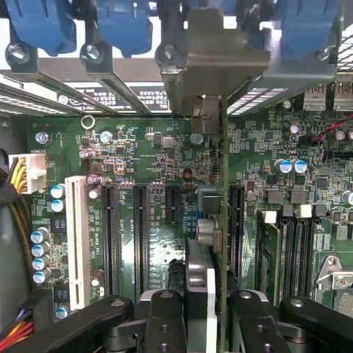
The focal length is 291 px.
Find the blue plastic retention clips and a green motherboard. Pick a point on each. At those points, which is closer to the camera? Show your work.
Blue plastic retention clips: pixel (124, 26), depth ≈ 6.5 cm
Green motherboard: pixel (168, 184), depth ≈ 18.6 cm
Compare the depths: 6.5 < 18.6
Closer to the camera: blue plastic retention clips
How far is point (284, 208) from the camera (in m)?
0.174
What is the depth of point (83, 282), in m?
0.184
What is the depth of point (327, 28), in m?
0.065
